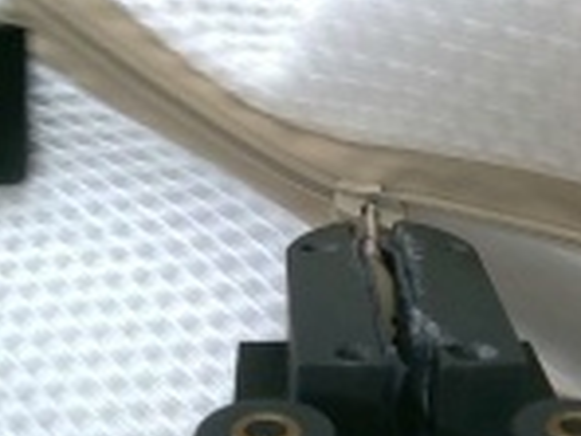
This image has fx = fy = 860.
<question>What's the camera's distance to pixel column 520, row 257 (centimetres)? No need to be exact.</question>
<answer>11 centimetres</answer>
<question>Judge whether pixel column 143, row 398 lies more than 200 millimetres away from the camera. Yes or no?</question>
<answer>no</answer>
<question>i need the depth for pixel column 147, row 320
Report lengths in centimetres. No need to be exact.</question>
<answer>12 centimetres</answer>
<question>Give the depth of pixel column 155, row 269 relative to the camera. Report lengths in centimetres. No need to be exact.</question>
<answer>13 centimetres</answer>
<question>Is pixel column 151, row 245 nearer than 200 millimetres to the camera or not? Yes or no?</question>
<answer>yes</answer>
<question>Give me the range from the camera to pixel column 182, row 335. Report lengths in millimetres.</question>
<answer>122 millimetres</answer>
